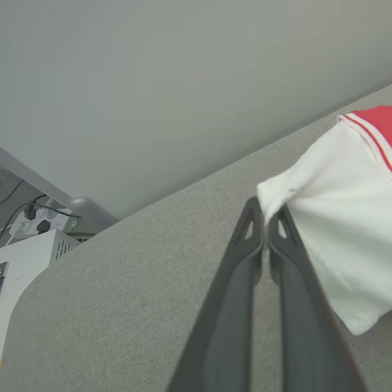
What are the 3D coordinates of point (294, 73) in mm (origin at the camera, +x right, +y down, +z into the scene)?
(193, -245, 492)

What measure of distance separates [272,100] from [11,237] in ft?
3.020

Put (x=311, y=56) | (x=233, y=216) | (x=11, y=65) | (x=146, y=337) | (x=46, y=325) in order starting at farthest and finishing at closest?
(x=311, y=56), (x=11, y=65), (x=46, y=325), (x=233, y=216), (x=146, y=337)

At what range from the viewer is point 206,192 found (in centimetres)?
36.1

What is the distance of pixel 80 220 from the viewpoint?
935 millimetres

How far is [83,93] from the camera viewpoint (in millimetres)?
458

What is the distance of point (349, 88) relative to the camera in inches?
21.36

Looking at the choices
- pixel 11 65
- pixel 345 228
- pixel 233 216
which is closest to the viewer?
pixel 345 228

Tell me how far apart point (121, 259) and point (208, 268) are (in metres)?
0.120

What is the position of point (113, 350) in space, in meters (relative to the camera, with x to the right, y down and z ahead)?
(-0.080, 0.154, 0.288)

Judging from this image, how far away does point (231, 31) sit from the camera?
1.365ft

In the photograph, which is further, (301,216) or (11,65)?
(11,65)

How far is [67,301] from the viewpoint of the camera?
353mm

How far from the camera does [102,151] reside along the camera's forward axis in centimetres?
55.2

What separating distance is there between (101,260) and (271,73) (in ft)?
1.400

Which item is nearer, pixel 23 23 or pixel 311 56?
pixel 23 23

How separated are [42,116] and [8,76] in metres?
0.072

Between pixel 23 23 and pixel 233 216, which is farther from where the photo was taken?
pixel 23 23

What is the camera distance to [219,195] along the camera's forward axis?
347 millimetres

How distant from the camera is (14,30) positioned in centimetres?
37.6

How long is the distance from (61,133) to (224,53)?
12.26 inches

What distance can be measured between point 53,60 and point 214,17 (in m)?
0.241

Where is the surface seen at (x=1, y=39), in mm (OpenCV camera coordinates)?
(-250, -203, 382)
